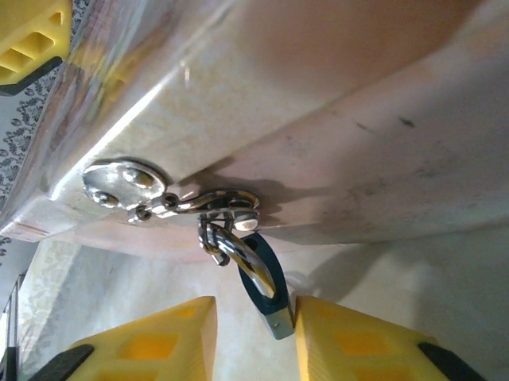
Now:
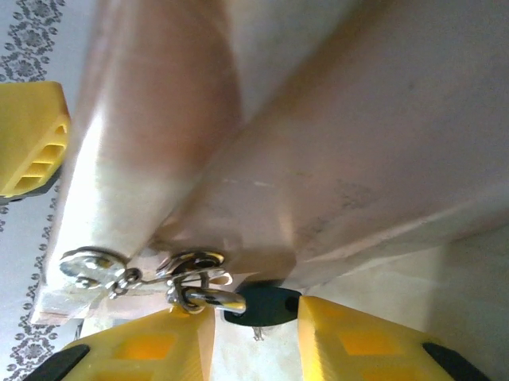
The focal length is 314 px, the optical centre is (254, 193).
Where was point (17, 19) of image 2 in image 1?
out of view
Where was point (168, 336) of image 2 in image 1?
on the gripper
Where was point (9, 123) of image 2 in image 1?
out of view
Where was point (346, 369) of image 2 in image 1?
on the gripper
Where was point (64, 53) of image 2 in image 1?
out of view
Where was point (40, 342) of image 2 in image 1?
out of view
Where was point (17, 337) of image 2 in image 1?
out of view
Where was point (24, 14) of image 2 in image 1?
out of view
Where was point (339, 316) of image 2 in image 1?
on the gripper
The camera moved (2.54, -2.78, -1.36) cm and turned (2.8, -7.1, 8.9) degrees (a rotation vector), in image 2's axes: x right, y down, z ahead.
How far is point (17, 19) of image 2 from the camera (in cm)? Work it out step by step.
Match in image 1: out of view, so can't triangulate
Depth ≈ 57.8 cm
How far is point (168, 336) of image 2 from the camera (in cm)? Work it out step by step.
Match in image 1: it moves with the camera, so can't triangulate
Depth ≈ 7.0 cm
